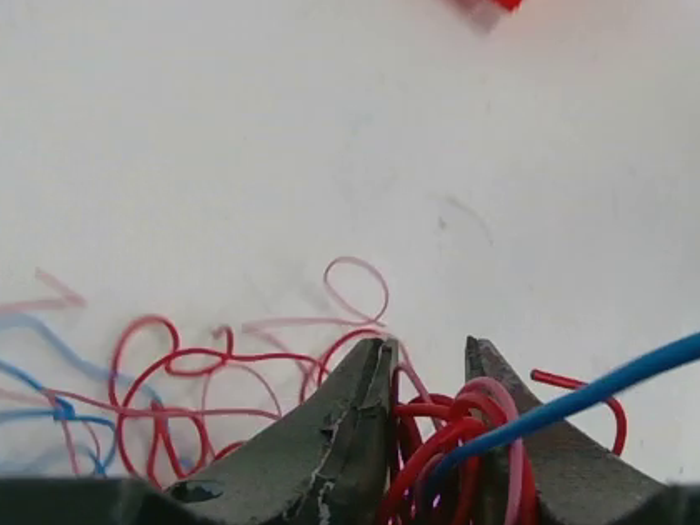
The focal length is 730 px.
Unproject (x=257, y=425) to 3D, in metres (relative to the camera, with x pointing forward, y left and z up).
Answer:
(0.326, 0.040, -0.072)

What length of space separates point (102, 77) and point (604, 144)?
0.28 metres

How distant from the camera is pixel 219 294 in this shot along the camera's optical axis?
34.0 cm

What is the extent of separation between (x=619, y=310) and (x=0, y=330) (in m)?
0.31

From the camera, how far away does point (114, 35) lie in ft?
1.20

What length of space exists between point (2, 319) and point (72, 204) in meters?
0.06

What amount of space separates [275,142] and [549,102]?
173 millimetres

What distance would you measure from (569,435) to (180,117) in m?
0.31

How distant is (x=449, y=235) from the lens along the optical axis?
38.3cm

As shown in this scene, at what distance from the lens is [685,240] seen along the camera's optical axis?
43.0cm

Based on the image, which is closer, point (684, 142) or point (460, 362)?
point (460, 362)

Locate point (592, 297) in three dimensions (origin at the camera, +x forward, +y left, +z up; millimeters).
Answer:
(397, -138, -20)

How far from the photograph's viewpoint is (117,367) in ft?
1.04

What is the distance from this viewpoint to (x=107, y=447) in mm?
308

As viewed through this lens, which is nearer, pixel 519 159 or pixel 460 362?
pixel 460 362

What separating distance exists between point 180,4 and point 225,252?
5.27 inches

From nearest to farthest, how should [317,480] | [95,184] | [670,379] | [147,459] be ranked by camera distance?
1. [317,480]
2. [147,459]
3. [95,184]
4. [670,379]

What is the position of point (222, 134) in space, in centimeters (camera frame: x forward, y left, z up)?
(36.5, 6.1, 6.3)

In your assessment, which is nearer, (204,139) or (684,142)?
(204,139)

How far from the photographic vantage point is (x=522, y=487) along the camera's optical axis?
0.07 metres

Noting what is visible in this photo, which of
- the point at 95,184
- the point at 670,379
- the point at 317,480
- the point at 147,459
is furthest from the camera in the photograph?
the point at 670,379

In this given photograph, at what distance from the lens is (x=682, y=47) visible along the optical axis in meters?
0.48

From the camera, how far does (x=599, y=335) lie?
39.1cm
